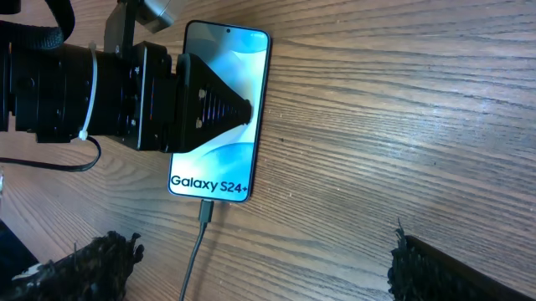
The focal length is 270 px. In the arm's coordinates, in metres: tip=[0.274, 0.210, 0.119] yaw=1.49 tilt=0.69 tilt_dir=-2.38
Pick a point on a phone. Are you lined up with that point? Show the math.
Phone: at (211, 170)
Going straight down, the gripper lands at: (356, 197)
Offset right in the image ≈ -0.130 m
Offset up in the image ≈ 0.016 m
Image right, in the arm's axes = (cos(yaw), sin(yaw)) = (cos(1.49), sin(1.49)) = (0.081, 0.997)
Image up, in the arm's axes = (-sin(yaw), cos(yaw)) = (-0.997, 0.081)
Move = offset right × image right + offset up × image up = -0.130 × (0.081, 0.997) + 0.016 × (-0.997, 0.081) = (-0.026, -0.128) m
Goal = tip + move = (0.274, 0.210) + (-0.026, -0.128) = (0.248, 0.082) m
Length of the move = √((-0.026)² + (-0.128)²) = 0.131 m
Lined up (within 0.02 m)? 0.131 ≥ 0.02, so no
